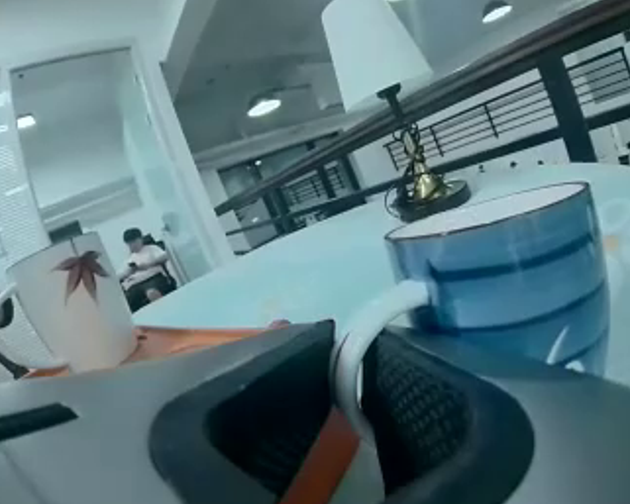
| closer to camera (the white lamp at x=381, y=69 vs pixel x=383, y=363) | pixel x=383, y=363 |
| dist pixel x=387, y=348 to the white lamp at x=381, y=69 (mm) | 394 |
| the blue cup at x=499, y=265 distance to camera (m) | 0.082 |
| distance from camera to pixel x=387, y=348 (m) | 0.102 |
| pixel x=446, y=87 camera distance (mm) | 625 |
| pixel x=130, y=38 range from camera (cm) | 163.4 |
